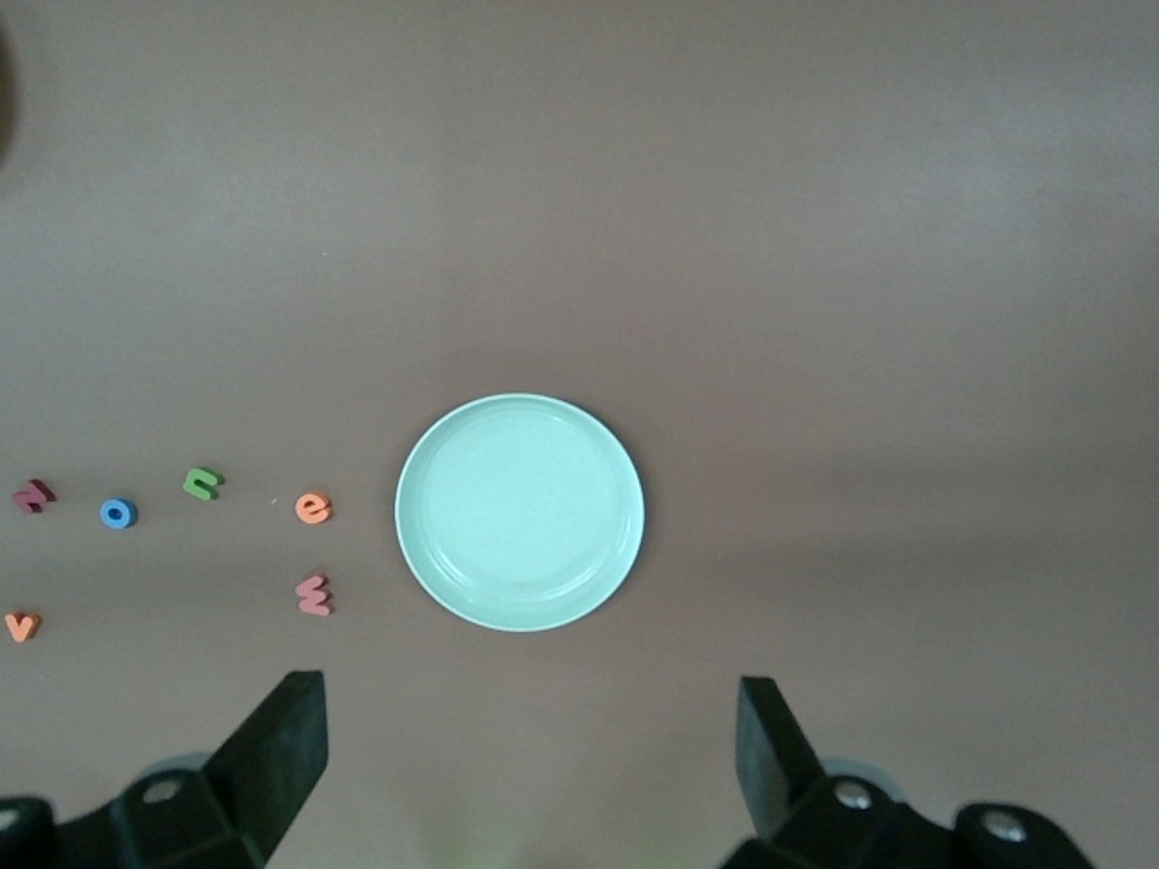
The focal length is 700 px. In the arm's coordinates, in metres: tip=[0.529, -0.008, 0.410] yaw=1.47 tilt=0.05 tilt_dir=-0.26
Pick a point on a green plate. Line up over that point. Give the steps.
Green plate: at (522, 511)
Where the gripper would land: (569, 426)
Gap right in the picture ≈ -0.040 m
Gap up in the picture ≈ -0.071 m
Picture right, in the arm's axes = (cos(yaw), sin(yaw)) = (cos(1.47), sin(1.47)) = (0.101, 0.995)
Picture up, in the arm's axes = (-sin(yaw), cos(yaw)) = (-0.995, 0.101)
Move = gap right × picture right + gap up × picture up = -0.040 × (0.101, 0.995) + (-0.071) × (-0.995, 0.101) = (0.067, -0.047) m
New position = tip + move = (0.529, -0.008) + (0.067, -0.047) = (0.596, -0.055) m
Distance to move = √(0.067² + (-0.047)²) = 0.082 m
Already lined up (within 0.02 m)? 0.082 ≥ 0.02, so no
